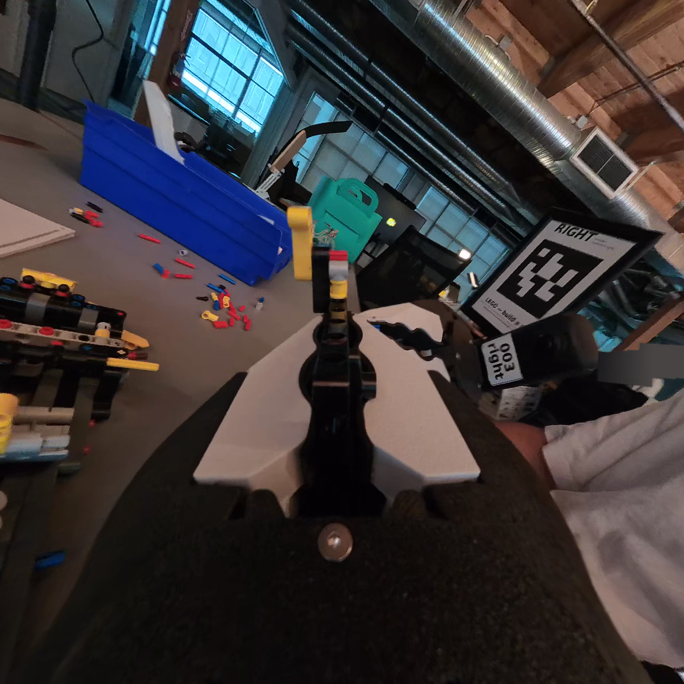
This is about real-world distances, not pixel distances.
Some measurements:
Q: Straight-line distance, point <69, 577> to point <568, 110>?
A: Point <69, 577> and point <568, 110> are 504.3 centimetres apart.
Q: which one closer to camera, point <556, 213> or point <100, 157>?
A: Comparing point <556, 213> with point <100, 157>, the nearer to the camera is point <100, 157>.
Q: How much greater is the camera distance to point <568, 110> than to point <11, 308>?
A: From the camera, point <568, 110> is more distant than point <11, 308> by 315.5 centimetres.
